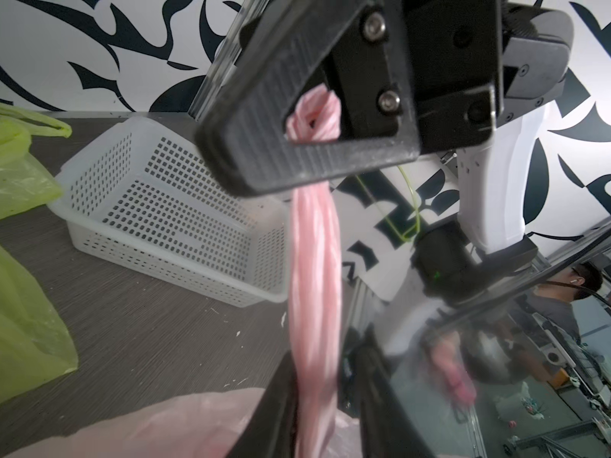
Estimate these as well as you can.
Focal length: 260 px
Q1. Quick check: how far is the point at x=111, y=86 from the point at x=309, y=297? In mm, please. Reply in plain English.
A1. The estimated distance from the point at x=309, y=297 to the point at x=111, y=86 is 733 mm.

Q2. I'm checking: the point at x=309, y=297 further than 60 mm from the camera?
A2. yes

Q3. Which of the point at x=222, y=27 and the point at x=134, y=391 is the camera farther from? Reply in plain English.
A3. Between the point at x=222, y=27 and the point at x=134, y=391, the more distant from the lens is the point at x=222, y=27.

